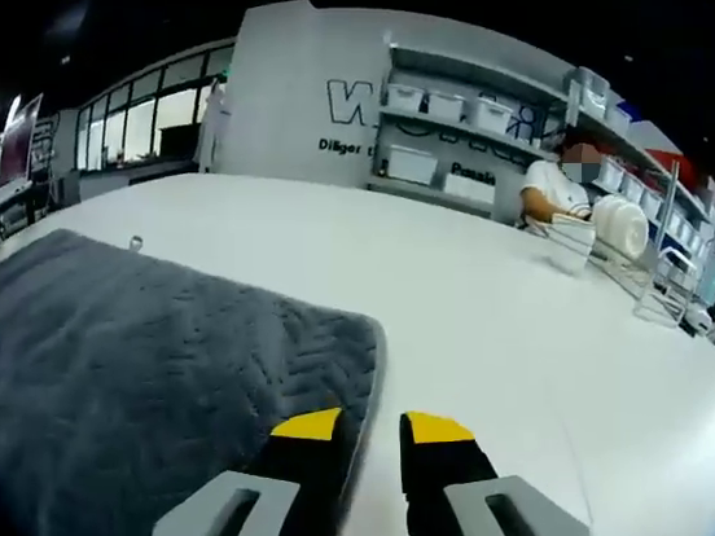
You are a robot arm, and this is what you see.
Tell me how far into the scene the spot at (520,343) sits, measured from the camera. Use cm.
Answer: approx. 22.8 centimetres
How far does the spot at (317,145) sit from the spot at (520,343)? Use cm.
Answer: approx. 266.6 centimetres
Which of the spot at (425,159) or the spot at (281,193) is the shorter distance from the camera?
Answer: the spot at (281,193)
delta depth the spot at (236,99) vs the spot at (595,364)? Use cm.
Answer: approx. 205.7 centimetres
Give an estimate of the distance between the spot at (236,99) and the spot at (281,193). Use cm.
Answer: approx. 243.7 centimetres
